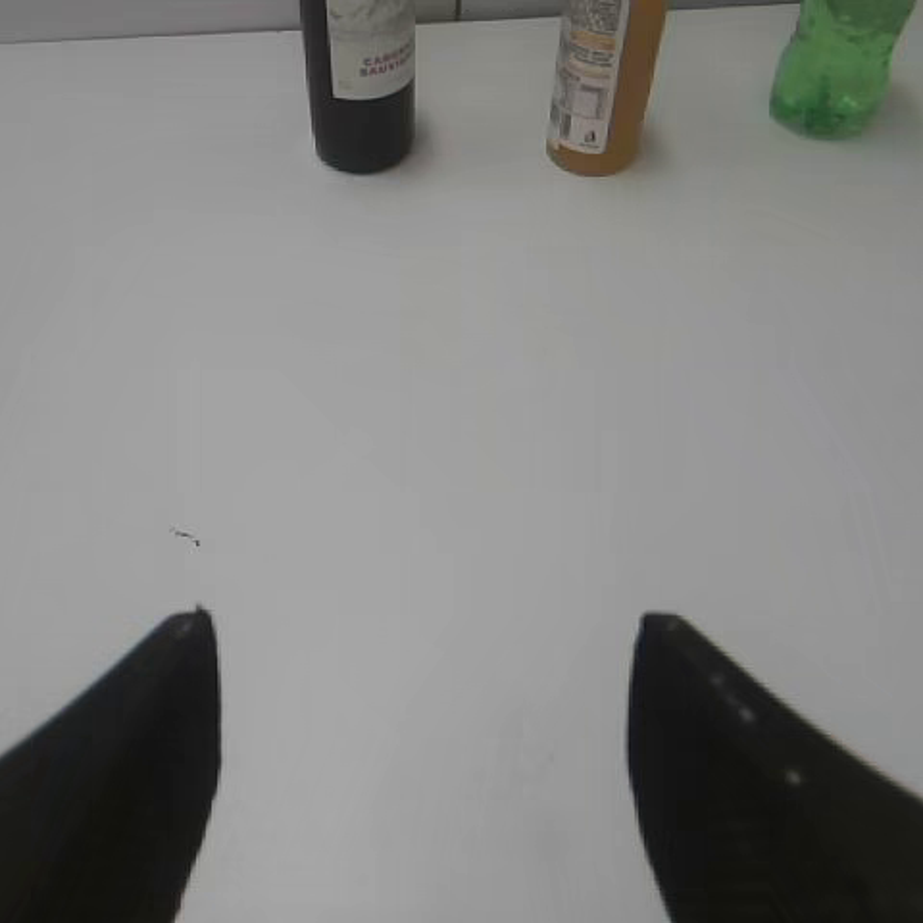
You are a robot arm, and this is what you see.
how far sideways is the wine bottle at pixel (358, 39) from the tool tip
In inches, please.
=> 1.1 in to the left
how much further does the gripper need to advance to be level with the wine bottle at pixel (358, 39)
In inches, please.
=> 16.6 in
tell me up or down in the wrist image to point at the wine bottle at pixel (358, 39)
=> up
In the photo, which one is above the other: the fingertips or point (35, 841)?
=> the fingertips
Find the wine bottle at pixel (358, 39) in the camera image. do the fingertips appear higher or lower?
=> lower
